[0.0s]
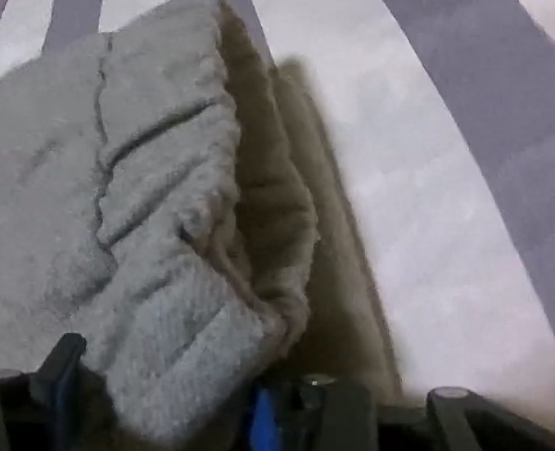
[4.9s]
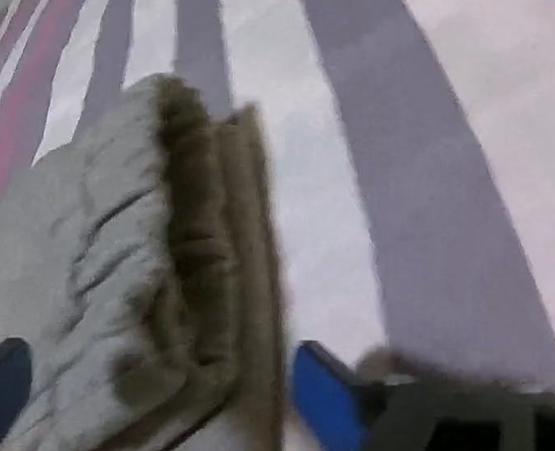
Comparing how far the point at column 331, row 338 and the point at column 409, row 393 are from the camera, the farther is the point at column 331, row 338.
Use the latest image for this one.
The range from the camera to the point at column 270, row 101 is 0.290 meters.
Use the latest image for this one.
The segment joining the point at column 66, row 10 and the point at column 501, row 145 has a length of 0.701 meters.
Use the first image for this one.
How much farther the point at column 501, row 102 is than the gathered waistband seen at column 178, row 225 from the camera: 0.063 meters.
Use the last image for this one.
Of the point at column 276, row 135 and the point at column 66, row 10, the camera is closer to the point at column 276, row 135.
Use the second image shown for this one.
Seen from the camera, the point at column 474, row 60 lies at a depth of 0.215 meters.
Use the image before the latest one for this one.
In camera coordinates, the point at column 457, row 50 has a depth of 0.216 meters.
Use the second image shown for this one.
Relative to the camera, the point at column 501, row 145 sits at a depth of 0.188 meters.
